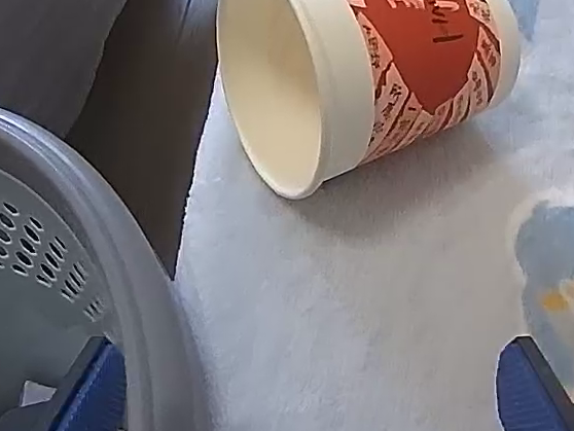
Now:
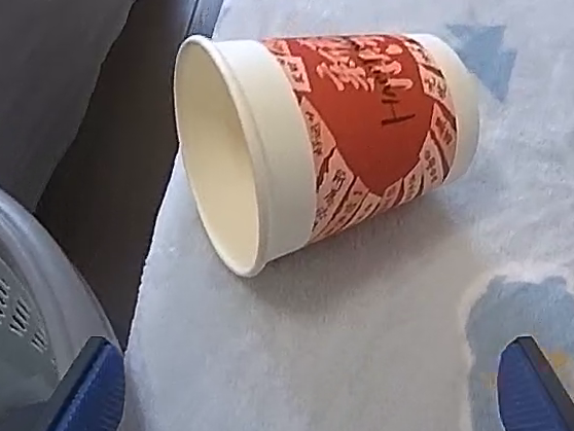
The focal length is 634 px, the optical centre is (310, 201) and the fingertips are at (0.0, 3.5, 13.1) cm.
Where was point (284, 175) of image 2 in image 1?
[345, 87]
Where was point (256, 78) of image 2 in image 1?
out of view
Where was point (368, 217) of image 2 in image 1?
[417, 140]
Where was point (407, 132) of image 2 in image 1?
[457, 51]
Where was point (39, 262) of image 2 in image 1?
[85, 194]
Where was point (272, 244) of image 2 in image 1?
[330, 158]
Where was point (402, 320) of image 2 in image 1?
[455, 241]
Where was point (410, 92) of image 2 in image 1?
[458, 13]
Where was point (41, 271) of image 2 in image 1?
[88, 201]
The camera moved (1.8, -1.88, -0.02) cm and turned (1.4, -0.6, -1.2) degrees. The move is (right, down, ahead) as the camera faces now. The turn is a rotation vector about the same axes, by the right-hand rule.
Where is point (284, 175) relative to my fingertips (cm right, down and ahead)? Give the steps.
Match in image 1: (345, 87)
Lens distortion: small
Without the rotation = (345, 87) rotated by (-1.4, 0.6, 1.2) degrees = (354, 104)
Shift in y = 104 − 175 = -71 px
Pixels from centre = 104 − 201 = -97 px
Depth = (focal length × move down − pixels from centre × move ahead) ÷ shift = (634 × (-1.88) − (-97) × (-0.02)) ÷ (-71) = (-1191.92 − 1.94) ÷ (-71) = -1193.86 ÷ (-71) = 16.8 cm
Right of the camera = (x − centre x) × depth ÷ focal length = (284 − 310) × 16.8 ÷ 634 = -0.7 cm
Down from the camera = (y − centre y) × depth ÷ focal length = (175 − 201) × 16.8 ÷ 634 = -0.7 cm
From the fingertips = (right, down, depth) − fingertips = (-0.7, -0.7, 16.8) − (0.0, 3.5, 13.1) = (-0.7, -4.2, 3.7) cm
Would the fingertips close on that exact spot? no
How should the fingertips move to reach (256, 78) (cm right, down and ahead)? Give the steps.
Match in image 1: out of view, so can't triangulate
Depth by eye ≈ 16.1 cm
Right of the camera = (x − centre x) × depth ÷ focal length = (256 − 310) × 16.1 ÷ 634 = -1.4 cm
Down from the camera = (y − centre y) × depth ÷ focal length = (78 − 201) × 16.1 ÷ 634 = -3.1 cm
From the fingertips = (right, down, depth) − fingertips = (-1.4, -3.1, 16.1) − (0.0, 3.5, 13.1) = (-1.4, -6.6, 3.0) cm
Would the fingertips close on that exact spot? no
